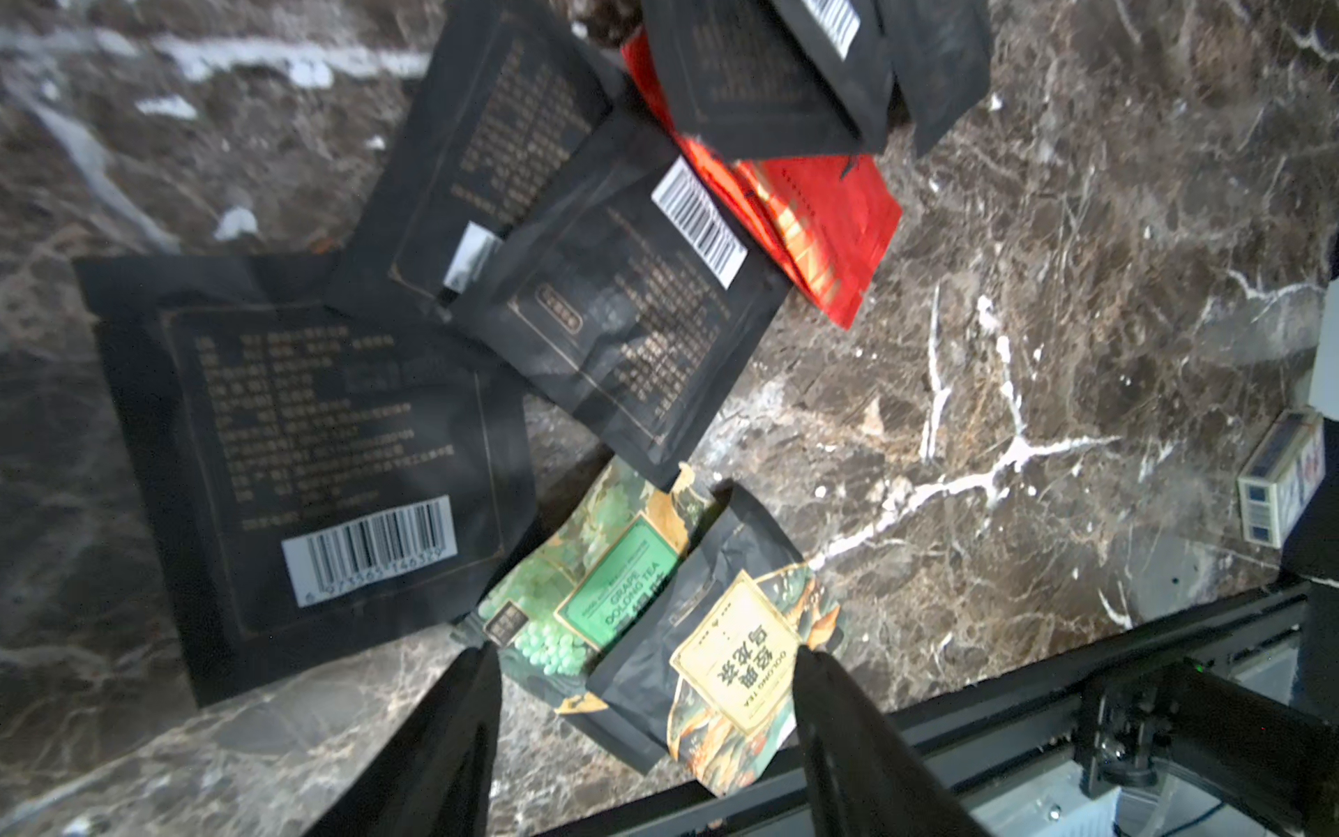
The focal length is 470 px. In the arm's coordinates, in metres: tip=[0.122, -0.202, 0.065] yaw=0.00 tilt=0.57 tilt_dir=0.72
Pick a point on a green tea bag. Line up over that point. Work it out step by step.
Green tea bag: pixel (579, 601)
Spot straight below the gripper: (586, 571)
Gap right in the image ≈ -0.002 m
Gap up in the image ≈ -0.008 m
Image right, in the arm's axes = (cos(yaw), sin(yaw)) = (cos(0.00), sin(0.00)) = (1.000, 0.000)
Image up, in the arm's axes = (-sin(yaw), cos(yaw)) = (0.000, 1.000)
Move = gap right × image right + gap up × image up = -0.002 × (1.000, 0.000) + (-0.008) × (0.000, 1.000) = (-0.002, -0.008) m
Target = tip + move = (0.122, -0.202) + (-0.002, -0.008) = (0.120, -0.210) m
Length of the move = √((-0.002)² + (-0.008)²) = 0.008 m
Lined up already (within 0.02 m)? 0.008 < 0.02, so yes
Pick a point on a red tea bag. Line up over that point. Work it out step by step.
Red tea bag: pixel (805, 224)
Spot straight below the gripper: (586, 571)
Gap right in the image ≈ 0.068 m
Gap up in the image ≈ 0.098 m
Image right, in the arm's axes = (cos(yaw), sin(yaw)) = (cos(0.00), sin(0.00)) = (1.000, 0.000)
Image up, in the arm's axes = (-sin(yaw), cos(yaw)) = (0.000, 1.000)
Move = gap right × image right + gap up × image up = 0.068 × (1.000, 0.000) + 0.098 × (0.000, 1.000) = (0.068, 0.098) m
Target = tip + move = (0.122, -0.202) + (0.068, 0.098) = (0.190, -0.104) m
Length of the move = √(0.068² + 0.098²) = 0.119 m
Lined up already (within 0.02 m)? 0.119 ≥ 0.02, so no
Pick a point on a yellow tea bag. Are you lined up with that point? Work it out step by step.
Yellow tea bag: pixel (732, 667)
Spot straight below the gripper: (586, 571)
Gap right in the image ≈ 0.051 m
Gap up in the image ≈ -0.041 m
Image right, in the arm's axes = (cos(yaw), sin(yaw)) = (cos(0.00), sin(0.00)) = (1.000, 0.000)
Image up, in the arm's axes = (-sin(yaw), cos(yaw)) = (0.000, 1.000)
Move = gap right × image right + gap up × image up = 0.051 × (1.000, 0.000) + (-0.041) × (0.000, 1.000) = (0.051, -0.041) m
Target = tip + move = (0.122, -0.202) + (0.051, -0.041) = (0.173, -0.243) m
Length of the move = √(0.051² + (-0.041)²) = 0.065 m
Lined up (within 0.02 m)? 0.065 ≥ 0.02, so no
